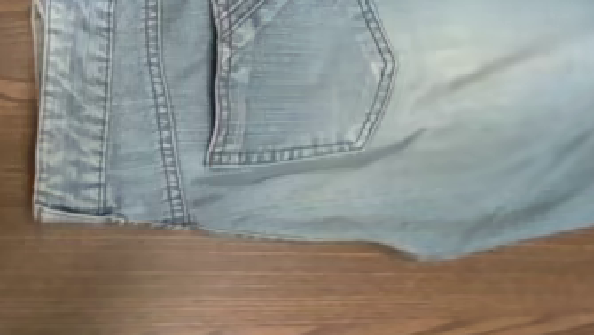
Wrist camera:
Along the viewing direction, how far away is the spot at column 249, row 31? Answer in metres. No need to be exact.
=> 0.36 metres
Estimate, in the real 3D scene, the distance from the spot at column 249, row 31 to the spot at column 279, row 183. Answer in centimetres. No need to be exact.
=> 10 centimetres
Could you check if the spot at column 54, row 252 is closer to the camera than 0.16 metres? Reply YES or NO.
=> NO
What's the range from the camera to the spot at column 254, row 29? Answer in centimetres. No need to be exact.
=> 36 centimetres
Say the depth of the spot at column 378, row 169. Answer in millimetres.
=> 414 millimetres
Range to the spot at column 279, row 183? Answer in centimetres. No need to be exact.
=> 39 centimetres
